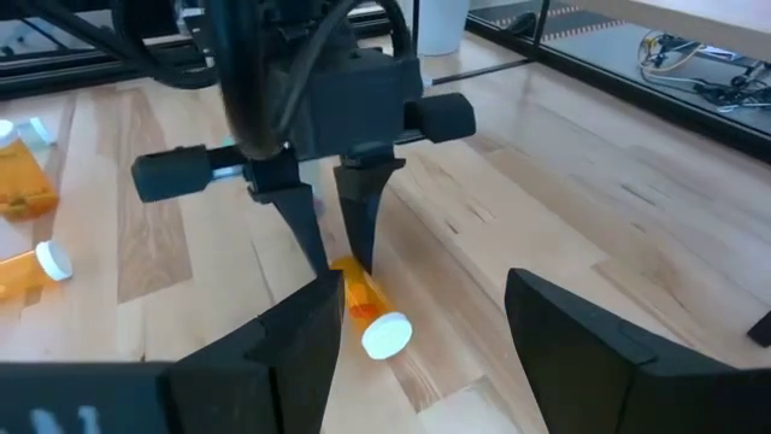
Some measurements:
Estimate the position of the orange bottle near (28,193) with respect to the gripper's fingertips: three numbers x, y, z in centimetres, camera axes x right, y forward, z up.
(-29.5, 19.2, 3.9)

